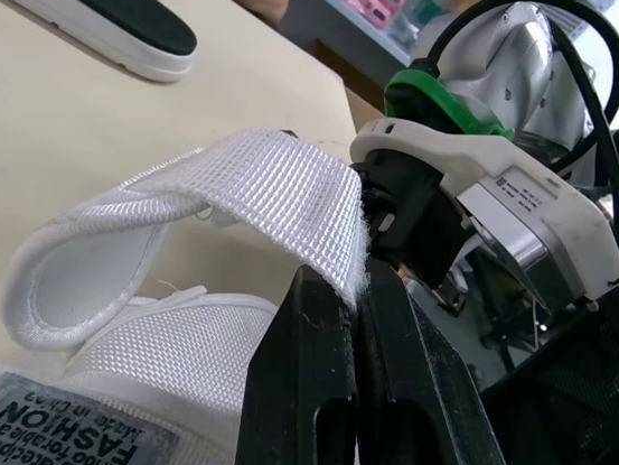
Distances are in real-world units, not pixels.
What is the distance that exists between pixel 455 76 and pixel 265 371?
0.162m

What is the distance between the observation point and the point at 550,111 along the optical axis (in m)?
0.205

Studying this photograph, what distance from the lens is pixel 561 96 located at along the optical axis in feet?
0.663

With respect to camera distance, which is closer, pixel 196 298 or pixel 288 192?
pixel 288 192

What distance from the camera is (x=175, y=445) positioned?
0.280ft

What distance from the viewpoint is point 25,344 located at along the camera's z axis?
9.9cm

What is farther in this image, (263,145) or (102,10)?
(102,10)

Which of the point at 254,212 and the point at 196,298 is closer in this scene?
the point at 254,212

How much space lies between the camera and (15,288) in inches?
3.51

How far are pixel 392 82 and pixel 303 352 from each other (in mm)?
150

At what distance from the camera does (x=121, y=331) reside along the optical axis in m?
0.111

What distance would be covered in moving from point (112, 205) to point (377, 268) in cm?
4.9

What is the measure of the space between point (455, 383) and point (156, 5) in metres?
0.347

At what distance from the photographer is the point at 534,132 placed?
20.9cm

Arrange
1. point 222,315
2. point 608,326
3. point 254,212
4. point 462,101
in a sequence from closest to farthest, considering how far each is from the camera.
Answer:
point 254,212, point 222,315, point 462,101, point 608,326

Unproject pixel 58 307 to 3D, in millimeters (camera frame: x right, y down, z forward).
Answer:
(-57, 17, 98)

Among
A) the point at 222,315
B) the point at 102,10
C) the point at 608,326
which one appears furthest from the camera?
the point at 608,326

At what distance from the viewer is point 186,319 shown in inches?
4.79

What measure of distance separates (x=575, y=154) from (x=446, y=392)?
0.659 feet

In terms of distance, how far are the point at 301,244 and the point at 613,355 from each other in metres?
0.568

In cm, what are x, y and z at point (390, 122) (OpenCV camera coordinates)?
(3.3, -4.5, 18.3)

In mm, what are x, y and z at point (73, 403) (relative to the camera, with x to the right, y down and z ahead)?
(-48, 35, 87)

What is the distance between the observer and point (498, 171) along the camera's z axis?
14.5cm
